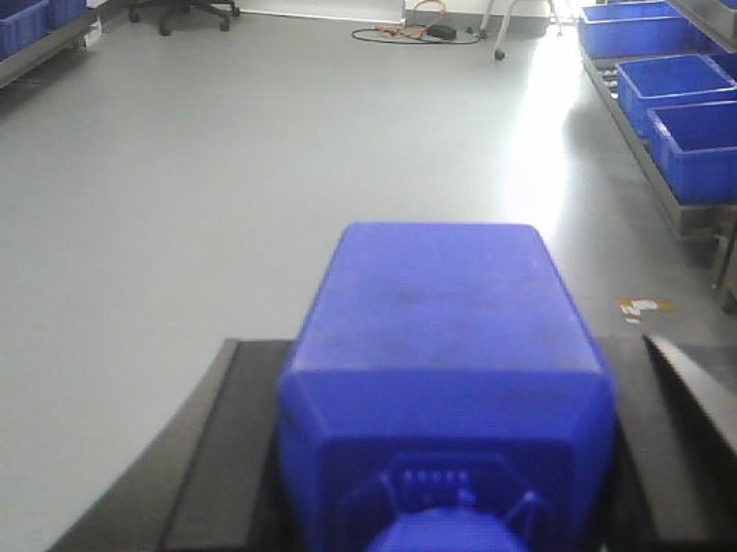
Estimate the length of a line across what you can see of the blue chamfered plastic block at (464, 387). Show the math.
Real size ≈ 3.9 cm
Opposite edges: (278, 387), (613, 387)
Size in the image = 613 - 278 = 335 px
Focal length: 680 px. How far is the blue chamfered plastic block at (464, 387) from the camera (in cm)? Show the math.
Distance from the camera = focal length × real size / size in the image = 680 × 3.9 / 335 = 7.9 cm
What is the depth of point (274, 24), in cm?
380.8
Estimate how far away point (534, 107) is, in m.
2.880
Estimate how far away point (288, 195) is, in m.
2.179
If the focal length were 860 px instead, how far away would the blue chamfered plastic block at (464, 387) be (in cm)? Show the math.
Distance from the camera = focal length × real size / size in the image = 860 × 3.9 / 335 = 10.0 cm
